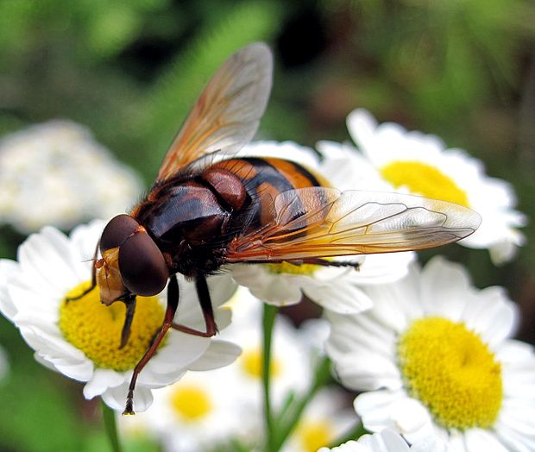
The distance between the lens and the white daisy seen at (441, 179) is 0.086 m.
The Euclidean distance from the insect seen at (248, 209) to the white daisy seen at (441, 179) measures 0.021 m.
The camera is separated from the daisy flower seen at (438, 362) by 0.075 m.
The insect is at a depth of 0.072 m.
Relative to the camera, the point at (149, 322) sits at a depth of 0.072 m.
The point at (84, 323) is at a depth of 0.071 m.
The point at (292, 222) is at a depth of 0.071 m.
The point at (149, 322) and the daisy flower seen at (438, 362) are 0.020 m apart.
